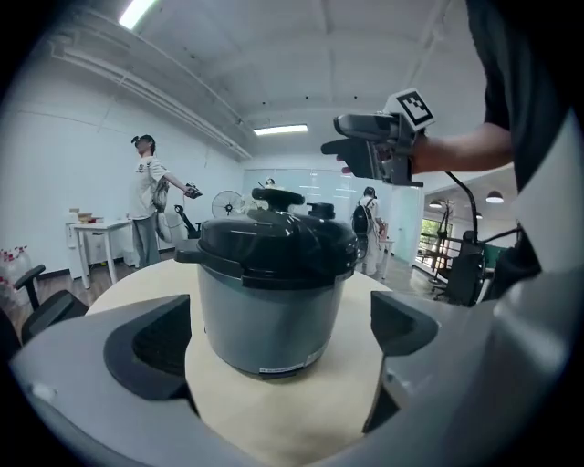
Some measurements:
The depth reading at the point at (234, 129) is 336.6 centimeters.
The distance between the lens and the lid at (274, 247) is 12.2 centimeters.
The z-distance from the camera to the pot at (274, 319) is 12.8 centimeters.
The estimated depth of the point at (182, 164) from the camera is 237.5 centimeters.
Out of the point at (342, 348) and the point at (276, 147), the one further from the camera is the point at (276, 147).
